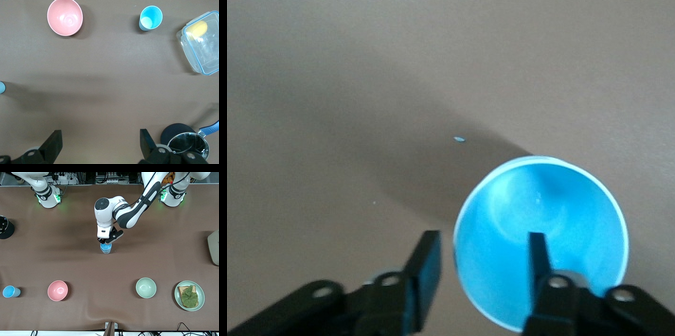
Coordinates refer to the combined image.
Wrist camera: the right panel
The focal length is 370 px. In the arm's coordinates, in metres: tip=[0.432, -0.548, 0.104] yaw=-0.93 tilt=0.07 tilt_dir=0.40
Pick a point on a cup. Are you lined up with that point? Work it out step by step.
Cup: at (541, 222)
Going straight down, the gripper lands at: (489, 215)
Error right in the picture ≈ 0.036 m
Error up in the picture ≈ -0.008 m
Picture right, in the arm's axes = (cos(yaw), sin(yaw)) = (cos(-0.93), sin(-0.93)) = (0.598, -0.802)
Picture up, in the arm's axes = (-sin(yaw), cos(yaw)) = (0.802, 0.598)
Move = error right × picture right + error up × picture up = 0.036 × (0.598, -0.802) + (-0.008) × (0.802, 0.598) = (0.015, -0.034) m
Target = tip + move = (0.432, -0.548) + (0.015, -0.034) = (0.447, -0.582) m
Length of the move = √(0.015² + (-0.034)²) = 0.037 m
Lined up (within 0.02 m)? 0.037 ≥ 0.02, so no
